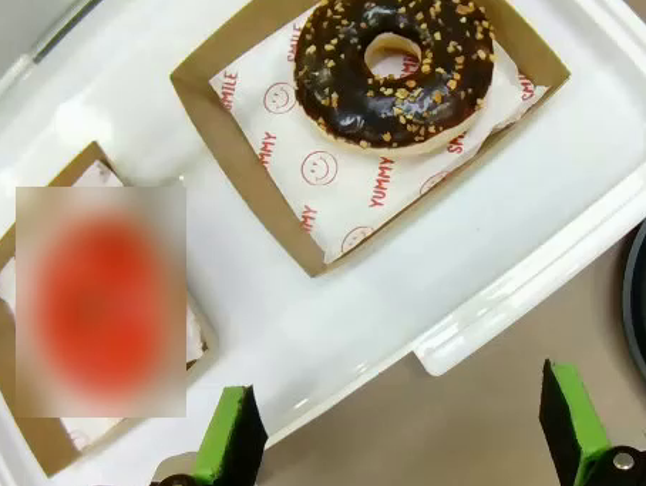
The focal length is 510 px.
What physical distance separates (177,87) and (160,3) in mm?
95

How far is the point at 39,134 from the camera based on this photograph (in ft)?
1.018

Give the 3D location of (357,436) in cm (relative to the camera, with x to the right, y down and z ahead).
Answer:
(1.6, 9.4, 23.8)

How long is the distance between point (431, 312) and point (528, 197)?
0.069 metres

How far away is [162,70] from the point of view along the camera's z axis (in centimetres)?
28.5

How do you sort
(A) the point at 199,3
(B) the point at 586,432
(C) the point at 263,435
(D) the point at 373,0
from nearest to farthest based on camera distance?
(B) the point at 586,432 → (C) the point at 263,435 → (D) the point at 373,0 → (A) the point at 199,3

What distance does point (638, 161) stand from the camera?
20.5 centimetres

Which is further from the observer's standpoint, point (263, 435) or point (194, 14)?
point (194, 14)

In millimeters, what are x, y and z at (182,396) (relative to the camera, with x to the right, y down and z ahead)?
(-74, 80, 255)

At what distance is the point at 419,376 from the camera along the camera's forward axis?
0.234 meters

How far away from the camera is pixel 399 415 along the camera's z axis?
23.4 cm

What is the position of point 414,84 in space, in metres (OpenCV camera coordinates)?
(0.037, -0.066, 0.204)

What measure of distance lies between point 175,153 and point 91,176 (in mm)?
50

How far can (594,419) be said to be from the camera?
0.106m

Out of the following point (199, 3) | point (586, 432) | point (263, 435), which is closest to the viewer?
point (586, 432)

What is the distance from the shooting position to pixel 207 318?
0.259 meters

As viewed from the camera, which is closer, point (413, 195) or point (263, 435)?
point (263, 435)

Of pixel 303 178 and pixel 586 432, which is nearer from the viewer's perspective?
pixel 586 432

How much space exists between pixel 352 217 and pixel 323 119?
0.049 meters

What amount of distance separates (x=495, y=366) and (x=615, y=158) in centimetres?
11.3

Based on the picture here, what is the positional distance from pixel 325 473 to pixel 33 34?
325mm

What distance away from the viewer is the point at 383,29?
0.219m

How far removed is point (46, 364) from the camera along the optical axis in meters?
0.237
